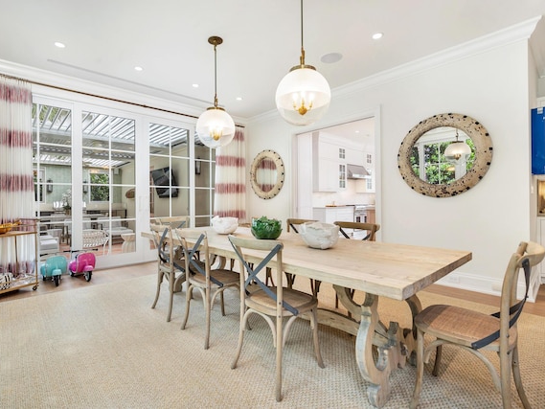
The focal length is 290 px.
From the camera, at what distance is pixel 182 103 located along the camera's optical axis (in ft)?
16.4

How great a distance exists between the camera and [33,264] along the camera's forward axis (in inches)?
138

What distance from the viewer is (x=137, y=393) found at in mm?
1543

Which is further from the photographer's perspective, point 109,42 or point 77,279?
point 77,279

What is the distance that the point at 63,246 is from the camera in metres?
3.95

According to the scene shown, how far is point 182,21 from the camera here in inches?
106

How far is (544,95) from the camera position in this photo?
12.3 feet

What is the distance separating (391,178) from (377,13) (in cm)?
196

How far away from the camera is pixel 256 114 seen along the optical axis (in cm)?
570

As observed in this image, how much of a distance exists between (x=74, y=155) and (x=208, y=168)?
226 centimetres

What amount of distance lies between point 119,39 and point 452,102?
3.77 m

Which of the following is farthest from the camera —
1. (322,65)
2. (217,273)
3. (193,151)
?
(193,151)

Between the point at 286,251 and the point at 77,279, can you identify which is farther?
the point at 77,279

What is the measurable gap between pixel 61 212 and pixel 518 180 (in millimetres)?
5558

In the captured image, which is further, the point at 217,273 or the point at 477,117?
the point at 477,117

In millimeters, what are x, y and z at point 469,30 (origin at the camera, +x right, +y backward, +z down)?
(1993, -2974, -1766)

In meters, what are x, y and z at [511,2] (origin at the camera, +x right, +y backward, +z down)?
(2.07, -2.56, -1.75)

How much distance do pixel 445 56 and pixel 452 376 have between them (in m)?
3.32

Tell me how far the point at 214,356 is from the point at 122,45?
327 centimetres

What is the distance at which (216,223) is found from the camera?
279cm

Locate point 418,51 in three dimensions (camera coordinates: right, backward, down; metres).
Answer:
(1.67, -3.36, -1.77)

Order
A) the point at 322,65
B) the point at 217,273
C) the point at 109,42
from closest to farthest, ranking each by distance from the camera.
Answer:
the point at 217,273
the point at 109,42
the point at 322,65

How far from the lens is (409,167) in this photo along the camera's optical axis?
3.67m
